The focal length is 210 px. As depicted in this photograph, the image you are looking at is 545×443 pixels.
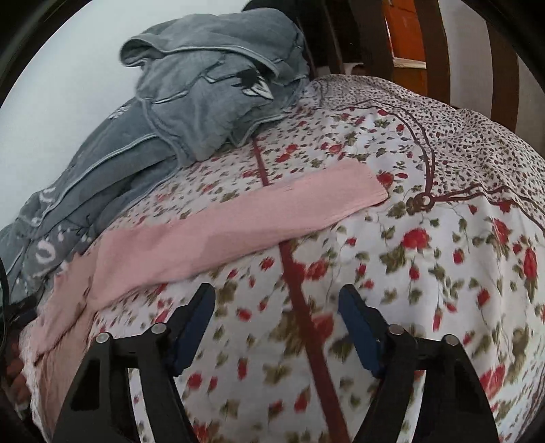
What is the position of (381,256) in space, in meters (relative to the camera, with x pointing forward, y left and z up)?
(0.123, -0.068, -0.016)

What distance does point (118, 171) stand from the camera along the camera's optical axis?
30.4 centimetres

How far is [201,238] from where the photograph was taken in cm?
20.7

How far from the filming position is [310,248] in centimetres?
15.0

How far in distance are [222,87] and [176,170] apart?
0.618 feet

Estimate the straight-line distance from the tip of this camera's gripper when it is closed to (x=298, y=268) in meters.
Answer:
0.022

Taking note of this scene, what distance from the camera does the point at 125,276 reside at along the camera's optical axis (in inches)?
7.42

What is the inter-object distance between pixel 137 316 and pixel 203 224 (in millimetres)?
121

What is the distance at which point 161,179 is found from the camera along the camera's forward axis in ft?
1.171

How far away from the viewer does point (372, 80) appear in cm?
28.2

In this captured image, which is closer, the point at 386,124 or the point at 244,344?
the point at 244,344

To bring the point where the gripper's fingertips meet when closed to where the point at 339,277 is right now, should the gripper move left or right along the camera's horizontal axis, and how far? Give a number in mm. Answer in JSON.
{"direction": "right", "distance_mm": 38}

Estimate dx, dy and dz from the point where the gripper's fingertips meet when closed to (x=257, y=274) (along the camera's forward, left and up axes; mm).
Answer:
(19, 15, 6)

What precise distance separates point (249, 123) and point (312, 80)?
263 millimetres

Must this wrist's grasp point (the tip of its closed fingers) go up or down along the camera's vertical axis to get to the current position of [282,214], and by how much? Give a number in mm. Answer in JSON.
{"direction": "up", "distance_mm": 52}

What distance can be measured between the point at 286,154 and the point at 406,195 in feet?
0.579

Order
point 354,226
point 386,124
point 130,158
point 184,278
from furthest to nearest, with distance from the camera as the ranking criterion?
point 130,158 > point 386,124 > point 184,278 > point 354,226

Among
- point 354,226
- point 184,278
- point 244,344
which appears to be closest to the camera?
point 244,344

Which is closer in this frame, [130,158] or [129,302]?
[129,302]

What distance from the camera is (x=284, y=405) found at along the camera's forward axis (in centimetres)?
8.1

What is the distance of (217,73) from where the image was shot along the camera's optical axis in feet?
0.796

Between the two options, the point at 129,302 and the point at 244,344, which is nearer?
the point at 244,344

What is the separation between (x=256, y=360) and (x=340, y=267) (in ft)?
0.254

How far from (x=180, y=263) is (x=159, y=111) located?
0.277 meters

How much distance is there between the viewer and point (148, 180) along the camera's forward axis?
34.7 centimetres

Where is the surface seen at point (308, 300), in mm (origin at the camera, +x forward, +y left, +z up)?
(121, -19, -41)

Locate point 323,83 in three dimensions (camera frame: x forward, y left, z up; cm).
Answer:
(38.1, -10.5, 33.8)
